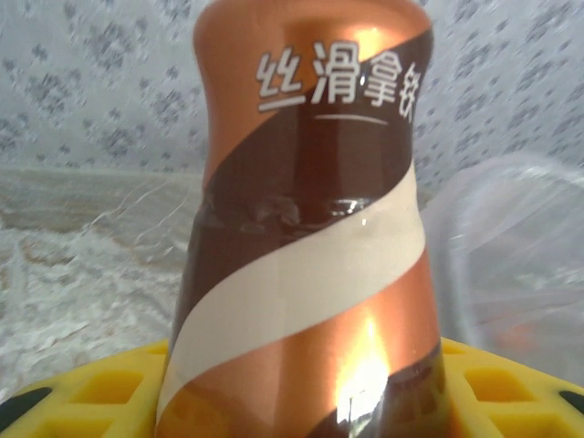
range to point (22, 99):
36.1 cm
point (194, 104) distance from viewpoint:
41.1 cm
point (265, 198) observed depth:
6.0 cm
